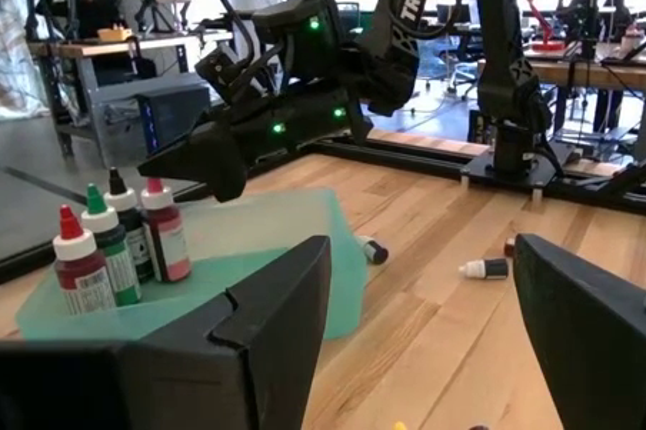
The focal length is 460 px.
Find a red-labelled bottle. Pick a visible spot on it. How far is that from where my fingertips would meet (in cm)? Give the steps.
Where the fingertips would meet: at (426, 258), depth ≈ 11.0 cm
Red-labelled bottle: at (166, 237), depth ≈ 44.8 cm
Ahead = object depth - fingertip depth = 44.8 - 11.0 = 33.8 cm
Right of the fingertips ≈ -22.0 cm
Down from the fingertips ≈ 4.0 cm
Total distance = √(ahead² + right² + down²) = √(33.8² + (-22.0)² + 4.0²) = 40.5 cm
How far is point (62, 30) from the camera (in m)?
3.104
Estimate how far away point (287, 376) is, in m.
0.075
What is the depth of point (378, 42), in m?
0.446
